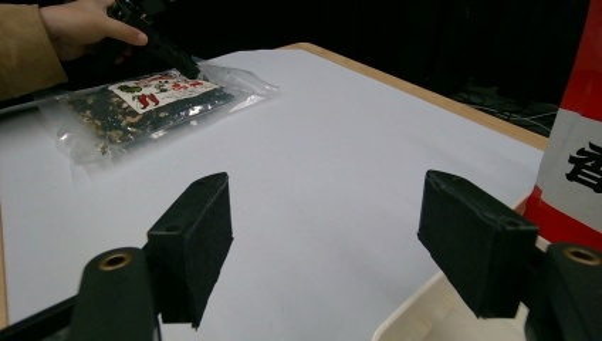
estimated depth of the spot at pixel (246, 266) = 24.3 cm.
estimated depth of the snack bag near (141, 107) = 39.0 cm.
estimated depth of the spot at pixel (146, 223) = 27.5 cm.
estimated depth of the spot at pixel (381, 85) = 49.5 cm.
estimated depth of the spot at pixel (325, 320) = 21.0 cm.
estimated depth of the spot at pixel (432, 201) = 9.2 cm.
